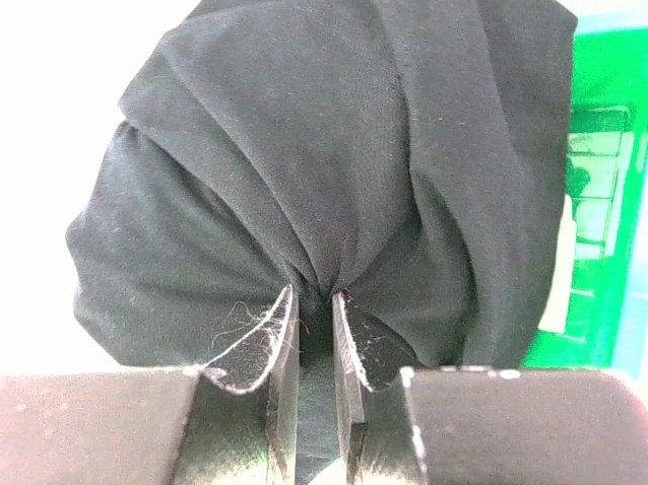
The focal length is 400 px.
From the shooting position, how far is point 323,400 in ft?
0.472

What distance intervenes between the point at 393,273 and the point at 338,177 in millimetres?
41

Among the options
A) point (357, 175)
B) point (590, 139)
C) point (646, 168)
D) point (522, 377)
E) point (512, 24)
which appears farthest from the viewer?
point (590, 139)

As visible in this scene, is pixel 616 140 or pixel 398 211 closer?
pixel 398 211

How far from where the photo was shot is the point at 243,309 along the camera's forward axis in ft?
0.509

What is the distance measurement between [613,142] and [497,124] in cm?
11.3

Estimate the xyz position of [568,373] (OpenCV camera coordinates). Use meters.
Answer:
(0.021, 0.011, 0.034)

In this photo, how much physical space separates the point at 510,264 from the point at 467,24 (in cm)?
9.6

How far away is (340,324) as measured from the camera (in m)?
0.114

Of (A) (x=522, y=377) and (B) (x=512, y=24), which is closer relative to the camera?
(A) (x=522, y=377)

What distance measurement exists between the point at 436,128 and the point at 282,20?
0.072m

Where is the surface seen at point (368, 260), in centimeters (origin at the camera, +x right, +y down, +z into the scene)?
(1.6, 0.6, 14.2)

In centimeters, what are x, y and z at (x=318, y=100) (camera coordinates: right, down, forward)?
(-0.2, -5.1, 14.3)

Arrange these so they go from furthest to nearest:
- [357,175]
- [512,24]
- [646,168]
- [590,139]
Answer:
[590,139] → [646,168] → [512,24] → [357,175]

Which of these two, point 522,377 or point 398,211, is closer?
point 522,377

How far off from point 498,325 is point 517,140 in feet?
0.273

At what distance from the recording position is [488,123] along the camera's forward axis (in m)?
0.155

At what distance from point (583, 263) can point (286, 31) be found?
0.196 metres

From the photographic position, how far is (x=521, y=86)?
0.588 feet

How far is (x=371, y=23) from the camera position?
0.490 ft

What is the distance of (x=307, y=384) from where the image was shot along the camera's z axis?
0.140 meters

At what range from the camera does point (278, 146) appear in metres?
0.139

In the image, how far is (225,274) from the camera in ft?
0.497
